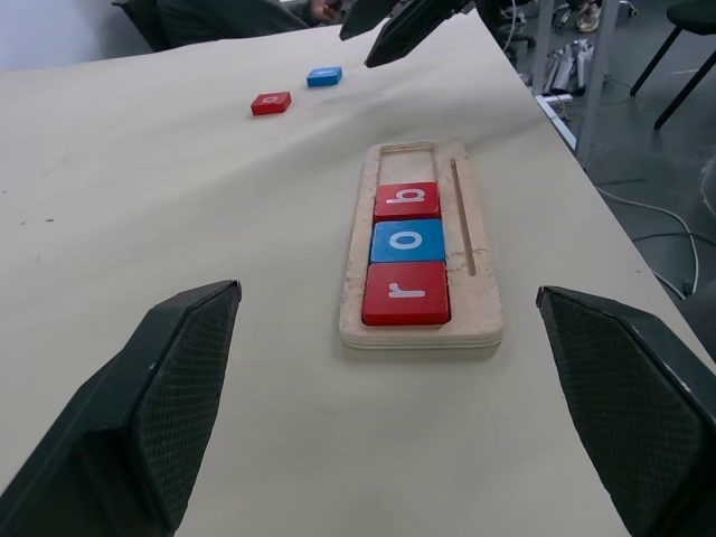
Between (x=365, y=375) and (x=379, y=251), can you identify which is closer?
(x=365, y=375)

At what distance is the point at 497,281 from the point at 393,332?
0.05 metres

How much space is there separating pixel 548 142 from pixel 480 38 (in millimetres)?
242

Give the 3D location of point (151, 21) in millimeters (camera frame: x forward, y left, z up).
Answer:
(835, 397, 484)

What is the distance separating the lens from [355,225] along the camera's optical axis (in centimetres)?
20.7

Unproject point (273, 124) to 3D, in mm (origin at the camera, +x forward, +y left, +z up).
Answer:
(339, 65, 114)

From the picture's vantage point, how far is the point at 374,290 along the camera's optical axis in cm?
16.3

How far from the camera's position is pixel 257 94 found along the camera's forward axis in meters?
0.41

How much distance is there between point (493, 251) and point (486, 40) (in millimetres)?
334

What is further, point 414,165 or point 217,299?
point 414,165

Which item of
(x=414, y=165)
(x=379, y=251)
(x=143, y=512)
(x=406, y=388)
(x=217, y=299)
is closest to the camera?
(x=143, y=512)

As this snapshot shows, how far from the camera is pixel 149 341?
0.07 m

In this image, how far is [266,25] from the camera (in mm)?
852

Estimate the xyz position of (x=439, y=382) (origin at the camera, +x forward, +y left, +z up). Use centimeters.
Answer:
(14.3, -2.6, -3.6)

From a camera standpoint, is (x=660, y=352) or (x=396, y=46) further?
(x=396, y=46)

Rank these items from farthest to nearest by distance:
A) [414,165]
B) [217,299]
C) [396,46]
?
1. [396,46]
2. [414,165]
3. [217,299]

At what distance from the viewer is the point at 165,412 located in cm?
6.4

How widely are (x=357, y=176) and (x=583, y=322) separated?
189 mm

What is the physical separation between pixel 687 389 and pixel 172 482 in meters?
0.08

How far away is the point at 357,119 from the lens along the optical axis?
31.9 centimetres

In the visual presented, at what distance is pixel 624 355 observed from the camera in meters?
0.07

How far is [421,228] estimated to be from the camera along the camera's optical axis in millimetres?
189
